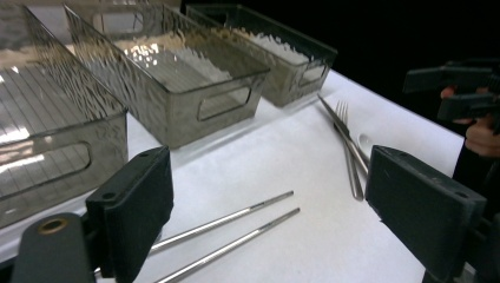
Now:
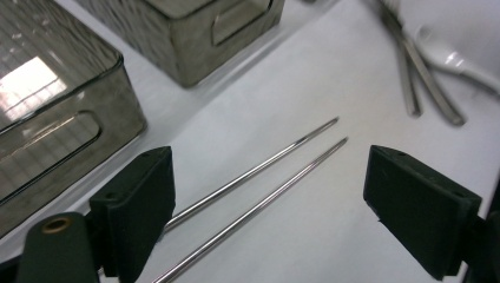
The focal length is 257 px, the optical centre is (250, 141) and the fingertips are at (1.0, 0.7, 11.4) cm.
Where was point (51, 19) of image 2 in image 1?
[76, 81]
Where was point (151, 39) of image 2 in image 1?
[150, 107]
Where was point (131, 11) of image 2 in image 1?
[140, 85]
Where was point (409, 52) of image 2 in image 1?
[355, 150]
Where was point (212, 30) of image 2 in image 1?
[199, 108]
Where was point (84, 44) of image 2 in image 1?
[98, 100]
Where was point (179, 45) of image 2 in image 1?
[172, 113]
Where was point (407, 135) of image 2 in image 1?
[351, 213]
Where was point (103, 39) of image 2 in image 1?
[115, 96]
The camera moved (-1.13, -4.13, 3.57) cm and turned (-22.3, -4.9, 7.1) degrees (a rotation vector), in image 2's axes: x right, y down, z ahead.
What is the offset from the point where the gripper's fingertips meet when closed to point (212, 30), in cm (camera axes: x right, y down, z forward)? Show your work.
Same point in image 1: (199, 108)
Lens distortion: small
With the camera's turn undone = (199, 108) rotated by (22.3, 4.9, -7.1) degrees = (206, 3)
Shift in y = 3 - 30 = -27 px
Pixels from centre = 3 - 141 = -138 px
Depth = (focal length * move down - pixels from centre * move ahead) / shift = (257 * (-4.13) - (-138) * 3.57) / (-27) = (-1061.41 - (-492.66)) / (-27) = -568.75 / (-27) = 21.1 cm
Right of the camera = (x - centre x) * depth / focal length = (212 - 250) * 21.1 / 257 = -3.1 cm
Down from the camera = (y - centre y) * depth / focal length = (30 - 141) * 21.1 / 257 = -9.1 cm
From the fingertips = (right, down, depth) - fingertips = (-3.1, -9.1, 21.1) - (1.0, 0.7, 11.4) = (-4.1, -9.8, 9.7) cm
Between the fingers? no
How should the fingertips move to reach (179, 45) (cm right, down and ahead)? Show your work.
Same point in image 1: (172, 113)
Lens distortion: small
With the camera's turn undone = (172, 113) rotated by (22.3, 4.9, -7.1) degrees = (178, 14)
Shift in y = 14 - 45 = -31 px
Pixels from centre = 14 - 141 = -127 px
Depth = (focal length * move down - pixels from centre * move ahead) / shift = (257 * (-4.13) - (-127) * 3.57) / (-31) = (-1061.41 - (-453.39)) / (-31) = -608.02 / (-31) = 19.6 cm
Right of the camera = (x - centre x) * depth / focal length = (179 - 250) * 19.6 / 257 = -5.4 cm
Down from the camera = (y - centre y) * depth / focal length = (45 - 141) * 19.6 / 257 = -7.3 cm
From the fingertips = (right, down, depth) - fingertips = (-5.4, -7.3, 19.6) - (1.0, 0.7, 11.4) = (-6.4, -8.0, 8.2) cm
Between the fingers? no
